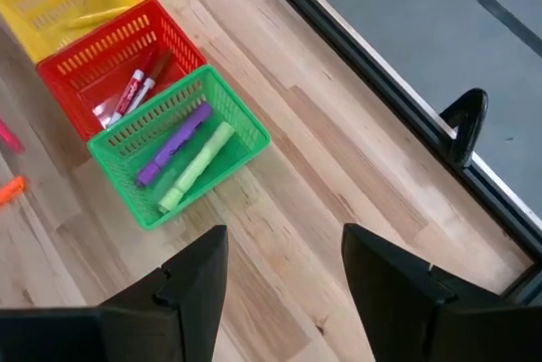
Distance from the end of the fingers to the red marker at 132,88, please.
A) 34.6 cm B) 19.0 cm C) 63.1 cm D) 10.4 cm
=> A
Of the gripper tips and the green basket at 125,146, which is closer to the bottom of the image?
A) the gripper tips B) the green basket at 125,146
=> A
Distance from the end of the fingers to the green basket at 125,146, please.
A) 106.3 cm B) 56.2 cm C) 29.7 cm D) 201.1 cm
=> C
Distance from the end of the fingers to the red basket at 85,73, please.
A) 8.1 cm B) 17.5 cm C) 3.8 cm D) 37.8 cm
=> D
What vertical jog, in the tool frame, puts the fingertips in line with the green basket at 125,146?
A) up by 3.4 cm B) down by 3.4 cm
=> B
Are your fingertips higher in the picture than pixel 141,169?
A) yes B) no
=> B
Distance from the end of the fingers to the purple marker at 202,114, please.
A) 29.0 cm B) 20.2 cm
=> A
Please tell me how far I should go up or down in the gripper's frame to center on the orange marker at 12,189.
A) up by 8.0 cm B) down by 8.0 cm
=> B
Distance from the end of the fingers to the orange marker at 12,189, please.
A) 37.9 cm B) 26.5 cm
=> A
